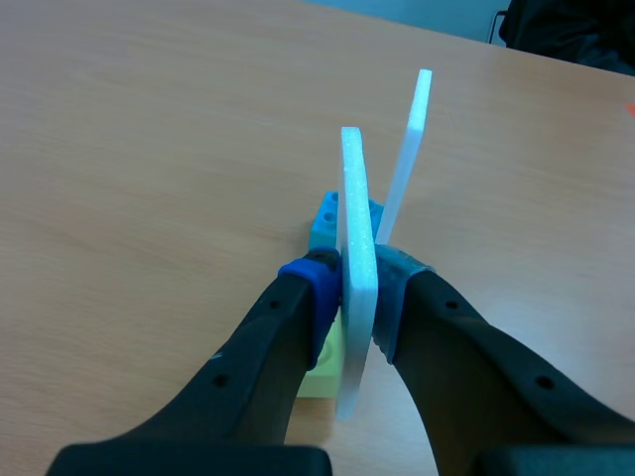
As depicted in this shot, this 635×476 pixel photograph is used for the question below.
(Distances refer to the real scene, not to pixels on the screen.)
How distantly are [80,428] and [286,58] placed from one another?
32.3cm

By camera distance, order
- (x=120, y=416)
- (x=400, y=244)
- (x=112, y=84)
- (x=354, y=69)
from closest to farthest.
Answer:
(x=120, y=416)
(x=400, y=244)
(x=112, y=84)
(x=354, y=69)

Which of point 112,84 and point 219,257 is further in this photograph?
point 112,84

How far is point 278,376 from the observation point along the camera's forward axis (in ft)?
0.264

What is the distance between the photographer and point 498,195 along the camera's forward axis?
0.866 feet

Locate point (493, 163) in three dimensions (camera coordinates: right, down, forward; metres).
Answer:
(0.128, -0.061, 0.288)

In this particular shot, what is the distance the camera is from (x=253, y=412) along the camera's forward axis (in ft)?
0.213

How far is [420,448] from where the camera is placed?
0.153m

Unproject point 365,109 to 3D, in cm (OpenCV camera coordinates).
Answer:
(3.6, -10.9, 31.1)

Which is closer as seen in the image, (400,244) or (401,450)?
(401,450)

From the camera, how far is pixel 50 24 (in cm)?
33.6

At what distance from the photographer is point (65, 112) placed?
261mm

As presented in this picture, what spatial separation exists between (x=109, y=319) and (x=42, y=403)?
0.039 meters

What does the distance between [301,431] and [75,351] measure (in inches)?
3.88

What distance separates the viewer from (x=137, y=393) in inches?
6.02

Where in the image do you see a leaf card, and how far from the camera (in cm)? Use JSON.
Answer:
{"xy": [352, 198], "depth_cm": 11.1}

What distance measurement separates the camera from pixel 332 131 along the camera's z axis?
285 millimetres

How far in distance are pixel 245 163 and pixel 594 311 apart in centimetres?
22.1
